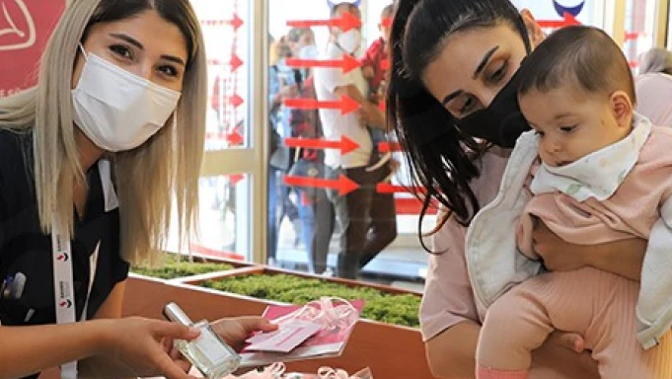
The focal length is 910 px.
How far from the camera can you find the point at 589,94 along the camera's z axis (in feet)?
4.08

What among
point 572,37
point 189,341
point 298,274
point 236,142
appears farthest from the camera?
point 236,142

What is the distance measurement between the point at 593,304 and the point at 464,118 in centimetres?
38

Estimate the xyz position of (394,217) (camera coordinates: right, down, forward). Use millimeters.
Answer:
(368, 180, 5891)

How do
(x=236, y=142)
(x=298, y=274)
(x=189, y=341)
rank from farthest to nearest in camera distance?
(x=236, y=142)
(x=298, y=274)
(x=189, y=341)

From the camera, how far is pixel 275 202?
5820mm

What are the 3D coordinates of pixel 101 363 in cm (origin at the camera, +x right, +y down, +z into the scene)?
(-45, 34, 173)

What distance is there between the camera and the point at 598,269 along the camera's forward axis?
1.33m

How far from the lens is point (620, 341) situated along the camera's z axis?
1286 mm

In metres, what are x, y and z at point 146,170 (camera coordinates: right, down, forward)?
(-0.36, -0.04, 1.71)

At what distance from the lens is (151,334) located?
1.45 metres

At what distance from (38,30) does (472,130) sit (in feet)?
7.17

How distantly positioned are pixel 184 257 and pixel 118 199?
2190 millimetres

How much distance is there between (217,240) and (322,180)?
77 cm

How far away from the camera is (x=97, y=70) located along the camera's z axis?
1529mm

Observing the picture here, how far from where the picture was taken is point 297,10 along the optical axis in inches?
225

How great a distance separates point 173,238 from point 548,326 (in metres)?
0.82

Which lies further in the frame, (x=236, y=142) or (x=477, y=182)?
(x=236, y=142)

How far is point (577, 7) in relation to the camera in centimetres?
606

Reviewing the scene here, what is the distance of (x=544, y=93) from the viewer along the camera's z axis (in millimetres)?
1249

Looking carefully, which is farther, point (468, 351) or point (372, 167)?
point (372, 167)

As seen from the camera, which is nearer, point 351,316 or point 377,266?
point 351,316

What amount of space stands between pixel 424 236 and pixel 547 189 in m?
0.36
